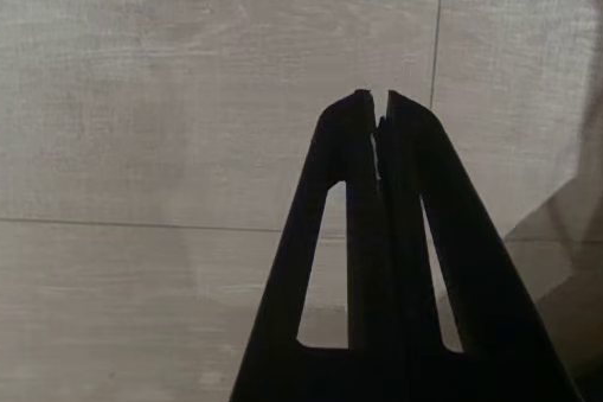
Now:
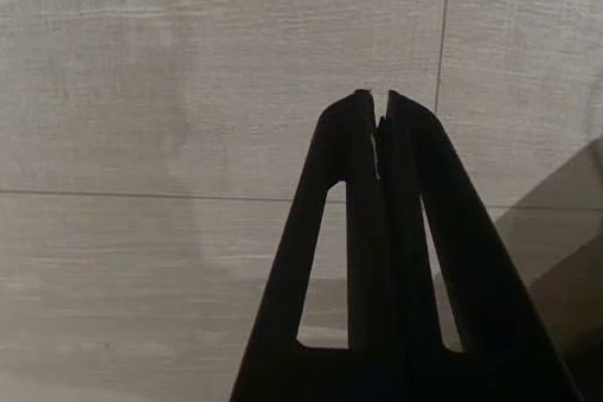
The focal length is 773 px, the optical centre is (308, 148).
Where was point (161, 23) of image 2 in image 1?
[173, 61]
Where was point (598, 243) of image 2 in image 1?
[583, 275]
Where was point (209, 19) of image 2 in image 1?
[217, 58]
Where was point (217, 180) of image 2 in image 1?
[221, 211]
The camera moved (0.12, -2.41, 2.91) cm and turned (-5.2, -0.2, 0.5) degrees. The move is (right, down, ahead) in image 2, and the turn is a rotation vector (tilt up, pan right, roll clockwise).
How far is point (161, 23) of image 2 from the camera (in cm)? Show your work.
In image 1: (173, 61)
Lens distortion: small
Without the rotation = (173, 61) rotated by (5.2, 0.2, -0.5) degrees = (173, -10)
Disparity in y = -10 - 23 = -33 px
Pixels from centre = -10 - 148 = -158 px
Depth = (focal length · move down - pixels from centre · move ahead) / disparity = (773 · (-2.41) - (-158) · 2.91) / (-33) = (-1862.93 - (-459.78)) / (-33) = -1403.15 / (-33) = 42.5 cm
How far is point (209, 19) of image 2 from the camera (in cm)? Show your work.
In image 1: (217, 58)
Lens distortion: small
Without the rotation = (217, 58) rotated by (5.2, 0.2, -0.5) degrees = (217, -13)
Disparity in y = -13 - 19 = -32 px
Pixels from centre = -13 - 148 = -161 px
Depth = (focal length · move down - pixels from centre · move ahead) / disparity = (773 · (-2.41) - (-161) · 2.91) / (-32) = (-1862.93 - (-468.51)) / (-32) = -1394.42 / (-32) = 43.6 cm
